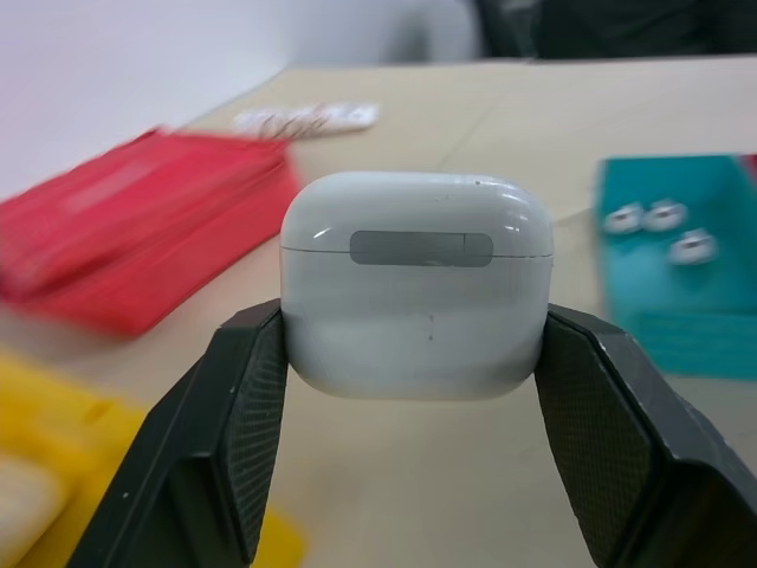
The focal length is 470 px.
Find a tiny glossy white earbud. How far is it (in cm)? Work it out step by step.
Position in the image: (694, 247)
Edge pixels: (671, 249), (716, 244)
Apparent span = sqrt((716 - 671)**2 + (249 - 244)**2) = 45 px
True span ~ 2.7 cm
Depth = focal length * true span / apparent span = 470 * 2.7 / 45 = 28.2 cm
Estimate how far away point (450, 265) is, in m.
0.084
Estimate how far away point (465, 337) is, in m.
0.087
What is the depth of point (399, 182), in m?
0.086
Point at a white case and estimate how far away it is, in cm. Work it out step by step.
Position in the image: (416, 272)
Edge pixels: (282, 285), (548, 285)
Apparent span = 548 - 282 = 266 px
True span ~ 5.0 cm
Depth = focal length * true span / apparent span = 470 * 5.0 / 266 = 8.8 cm
